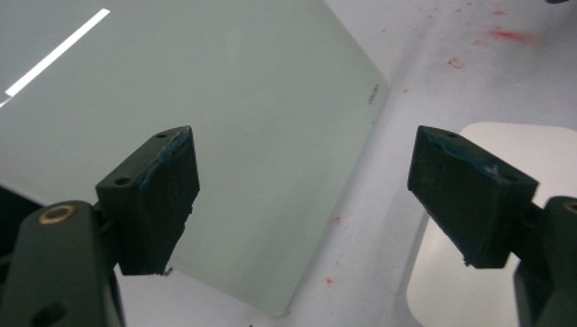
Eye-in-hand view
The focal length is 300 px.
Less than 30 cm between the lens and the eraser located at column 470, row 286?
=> yes
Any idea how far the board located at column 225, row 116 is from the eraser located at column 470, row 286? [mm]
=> 156 mm
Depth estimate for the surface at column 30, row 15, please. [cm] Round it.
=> 13 cm
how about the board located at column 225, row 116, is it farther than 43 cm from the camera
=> no
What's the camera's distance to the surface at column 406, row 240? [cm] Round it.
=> 19 cm
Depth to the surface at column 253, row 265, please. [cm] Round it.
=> 18 cm
